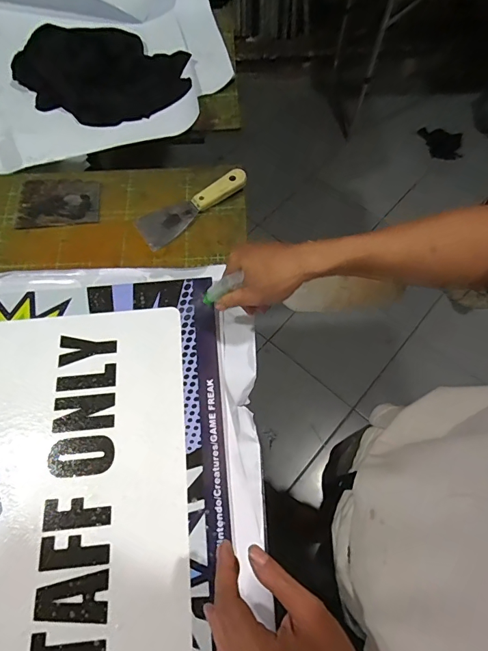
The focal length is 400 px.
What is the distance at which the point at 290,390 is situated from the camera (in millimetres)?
1482

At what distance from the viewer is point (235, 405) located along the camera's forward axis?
1.811 feet

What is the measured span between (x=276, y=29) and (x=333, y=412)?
203.4cm

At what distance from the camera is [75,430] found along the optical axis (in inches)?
20.07

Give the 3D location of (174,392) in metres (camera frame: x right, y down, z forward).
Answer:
(-0.093, 0.089, 0.535)

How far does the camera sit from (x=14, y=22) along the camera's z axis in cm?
87.0

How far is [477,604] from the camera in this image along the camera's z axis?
0.22m

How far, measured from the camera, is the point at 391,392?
150.0 cm

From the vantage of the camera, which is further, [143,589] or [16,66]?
[16,66]

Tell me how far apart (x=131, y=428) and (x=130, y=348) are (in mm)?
110

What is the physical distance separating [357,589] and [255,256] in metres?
0.36

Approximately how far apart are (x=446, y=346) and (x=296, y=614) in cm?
137.1

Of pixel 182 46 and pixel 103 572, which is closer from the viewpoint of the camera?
pixel 103 572

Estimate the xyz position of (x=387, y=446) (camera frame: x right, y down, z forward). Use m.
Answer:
(0.159, 0.133, 0.443)

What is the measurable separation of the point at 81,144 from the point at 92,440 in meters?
0.54

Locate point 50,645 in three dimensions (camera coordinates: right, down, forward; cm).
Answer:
(-20.3, 33.5, 42.1)

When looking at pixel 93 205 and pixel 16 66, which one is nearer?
pixel 93 205

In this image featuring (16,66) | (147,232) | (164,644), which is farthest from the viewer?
(16,66)

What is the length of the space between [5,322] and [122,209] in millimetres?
258

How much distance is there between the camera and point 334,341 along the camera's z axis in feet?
4.98

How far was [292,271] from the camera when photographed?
0.43m

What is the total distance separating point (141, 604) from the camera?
437mm

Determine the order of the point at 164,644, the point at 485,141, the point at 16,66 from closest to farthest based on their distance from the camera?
the point at 164,644 < the point at 16,66 < the point at 485,141
